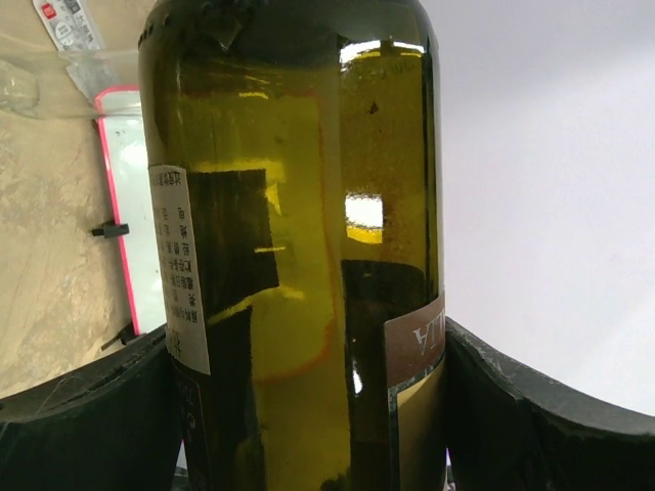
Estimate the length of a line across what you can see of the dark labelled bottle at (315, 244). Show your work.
Actual span ≈ 5.9 cm
Edge pixels: (158, 249), (440, 241)
Span in pixels = sqrt((440 - 158)^2 + (249 - 241)^2) = 282 px
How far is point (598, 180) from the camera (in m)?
0.71
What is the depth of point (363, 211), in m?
0.09
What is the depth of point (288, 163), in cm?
8.0
